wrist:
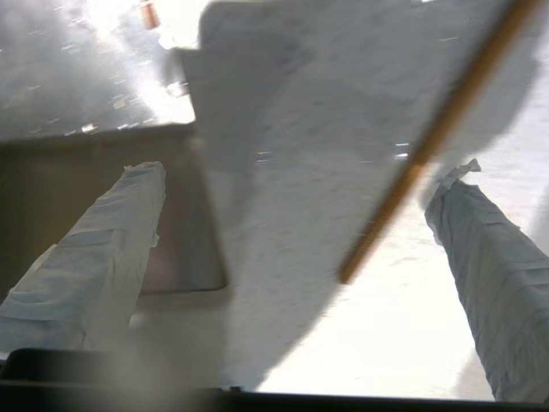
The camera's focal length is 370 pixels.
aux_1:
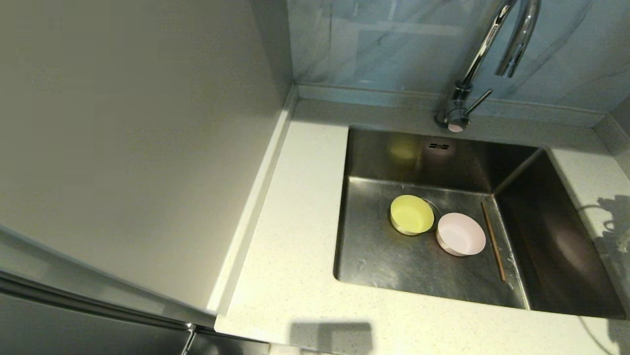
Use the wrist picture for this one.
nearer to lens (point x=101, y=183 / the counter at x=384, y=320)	the counter at x=384, y=320
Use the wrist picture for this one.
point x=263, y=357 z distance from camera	256 millimeters
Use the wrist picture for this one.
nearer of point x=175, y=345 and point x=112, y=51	point x=175, y=345
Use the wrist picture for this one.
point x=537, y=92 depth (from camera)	141 millimeters
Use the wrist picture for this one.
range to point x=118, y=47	324 millimeters
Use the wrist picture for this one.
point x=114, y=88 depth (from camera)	343 millimeters
